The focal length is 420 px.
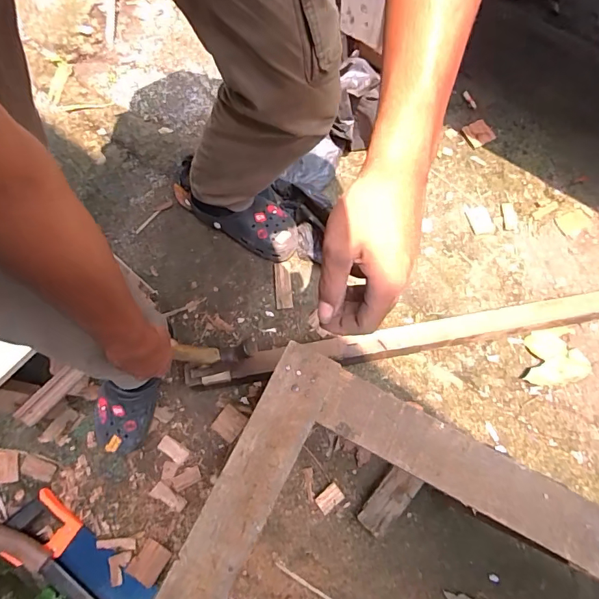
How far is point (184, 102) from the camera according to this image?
1028 mm

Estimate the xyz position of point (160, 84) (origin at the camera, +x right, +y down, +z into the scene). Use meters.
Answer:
(-0.349, -0.539, 1.058)

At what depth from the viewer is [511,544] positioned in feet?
2.502

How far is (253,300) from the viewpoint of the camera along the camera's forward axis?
34.49 inches

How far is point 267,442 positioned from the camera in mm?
397

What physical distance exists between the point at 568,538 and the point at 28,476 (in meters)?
0.856

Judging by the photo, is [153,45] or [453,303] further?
[153,45]

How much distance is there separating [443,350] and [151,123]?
0.845 m

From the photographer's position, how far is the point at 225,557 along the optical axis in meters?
0.368

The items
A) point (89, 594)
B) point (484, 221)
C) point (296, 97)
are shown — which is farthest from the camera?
point (484, 221)

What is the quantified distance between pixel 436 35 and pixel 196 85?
946 mm

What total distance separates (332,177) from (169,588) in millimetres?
797

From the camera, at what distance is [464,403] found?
2.727 ft

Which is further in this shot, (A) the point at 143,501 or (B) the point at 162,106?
(B) the point at 162,106

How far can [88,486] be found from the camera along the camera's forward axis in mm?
779

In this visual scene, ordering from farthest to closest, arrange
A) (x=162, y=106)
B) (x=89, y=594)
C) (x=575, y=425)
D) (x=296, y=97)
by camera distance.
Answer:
1. (x=162, y=106)
2. (x=575, y=425)
3. (x=89, y=594)
4. (x=296, y=97)

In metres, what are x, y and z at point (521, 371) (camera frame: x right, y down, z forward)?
(0.446, 0.144, 0.850)

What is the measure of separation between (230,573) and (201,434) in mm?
464

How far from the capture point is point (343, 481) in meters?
0.788

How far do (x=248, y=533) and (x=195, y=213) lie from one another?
0.712 metres

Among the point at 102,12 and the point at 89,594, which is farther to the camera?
the point at 102,12

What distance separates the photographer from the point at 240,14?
427 mm

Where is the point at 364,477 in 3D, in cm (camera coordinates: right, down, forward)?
(12.1, 33.2, 79.0)
